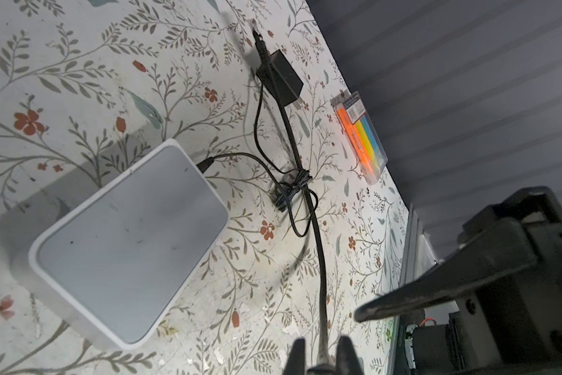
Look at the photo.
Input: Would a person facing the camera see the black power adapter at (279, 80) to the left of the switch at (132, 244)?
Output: Yes.
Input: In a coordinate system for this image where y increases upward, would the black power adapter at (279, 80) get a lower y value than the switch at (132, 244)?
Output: No.
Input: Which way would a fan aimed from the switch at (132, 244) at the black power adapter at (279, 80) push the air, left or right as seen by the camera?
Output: Right.
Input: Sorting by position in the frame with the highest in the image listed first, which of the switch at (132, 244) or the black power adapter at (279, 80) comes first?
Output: The black power adapter.
